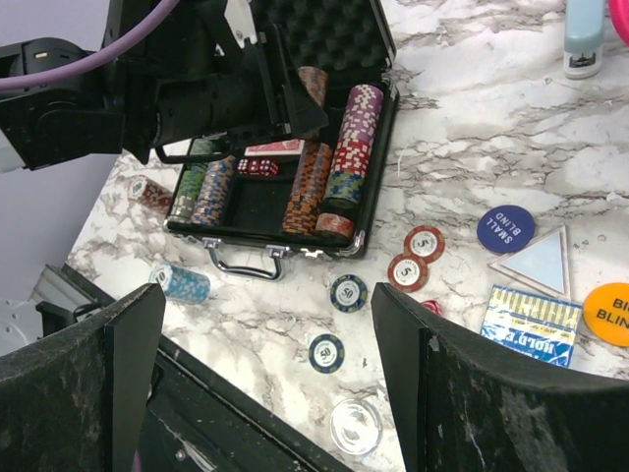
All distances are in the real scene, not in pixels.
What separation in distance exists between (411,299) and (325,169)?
0.366 meters

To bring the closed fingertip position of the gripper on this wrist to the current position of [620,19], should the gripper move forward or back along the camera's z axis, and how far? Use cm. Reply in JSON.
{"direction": "forward", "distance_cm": 3.2}

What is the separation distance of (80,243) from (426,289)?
2.007 feet

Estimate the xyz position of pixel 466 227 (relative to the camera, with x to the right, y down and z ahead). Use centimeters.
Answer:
(14.5, -0.8, 42.1)

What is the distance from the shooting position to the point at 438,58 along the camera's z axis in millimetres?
500

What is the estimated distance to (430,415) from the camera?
0.303ft

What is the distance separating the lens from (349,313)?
1.469ft

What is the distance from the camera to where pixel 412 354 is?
10.5 centimetres

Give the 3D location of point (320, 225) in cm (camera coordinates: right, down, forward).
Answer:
(0.6, -1.1, 44.5)

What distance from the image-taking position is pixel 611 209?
36.9 centimetres

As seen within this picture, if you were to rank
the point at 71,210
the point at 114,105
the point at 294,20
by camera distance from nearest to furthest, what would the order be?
the point at 114,105
the point at 294,20
the point at 71,210

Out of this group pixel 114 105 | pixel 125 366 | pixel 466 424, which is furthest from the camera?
pixel 114 105

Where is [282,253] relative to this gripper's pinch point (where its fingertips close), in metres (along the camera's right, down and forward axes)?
(-0.020, -0.001, 0.325)

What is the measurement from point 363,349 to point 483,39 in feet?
1.181

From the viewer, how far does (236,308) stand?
1.703ft

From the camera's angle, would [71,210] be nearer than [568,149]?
No

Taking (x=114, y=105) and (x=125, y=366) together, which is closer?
(x=125, y=366)

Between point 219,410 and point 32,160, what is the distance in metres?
0.336

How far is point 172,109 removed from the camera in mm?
306

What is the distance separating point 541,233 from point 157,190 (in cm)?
47.7

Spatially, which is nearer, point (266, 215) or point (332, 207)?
point (332, 207)

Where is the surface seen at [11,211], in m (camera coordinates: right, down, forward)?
(-0.515, -0.041, 0.684)

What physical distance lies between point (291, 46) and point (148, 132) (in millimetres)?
260

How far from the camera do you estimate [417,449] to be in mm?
102

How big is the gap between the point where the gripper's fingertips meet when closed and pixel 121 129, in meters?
0.208

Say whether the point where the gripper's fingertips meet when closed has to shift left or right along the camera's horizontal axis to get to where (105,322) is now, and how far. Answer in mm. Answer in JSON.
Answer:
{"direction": "left", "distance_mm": 36}

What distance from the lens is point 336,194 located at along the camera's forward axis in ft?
1.465
